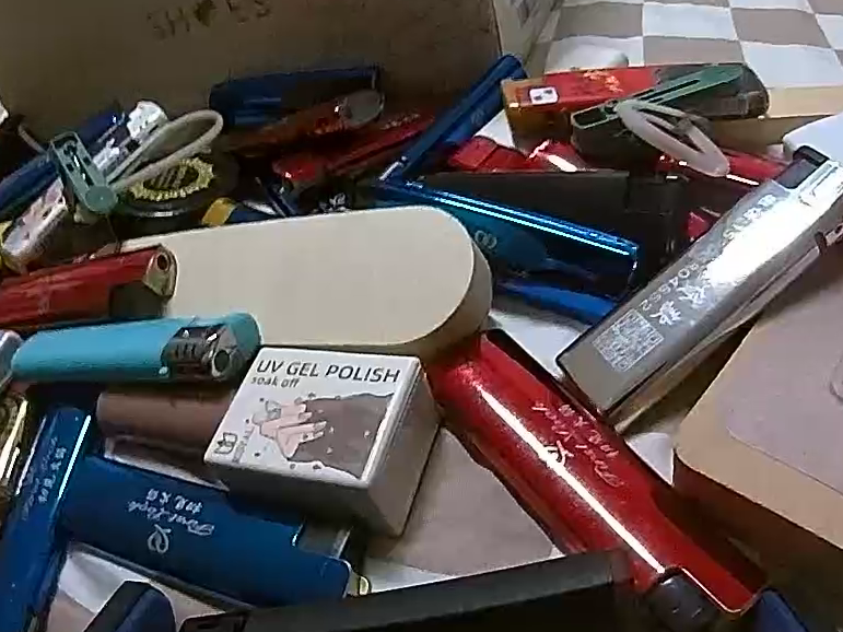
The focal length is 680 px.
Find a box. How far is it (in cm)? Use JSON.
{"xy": [332, 434], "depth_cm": 12.4}
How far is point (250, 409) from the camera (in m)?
0.13
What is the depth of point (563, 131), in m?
0.18
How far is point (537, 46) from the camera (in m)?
0.25
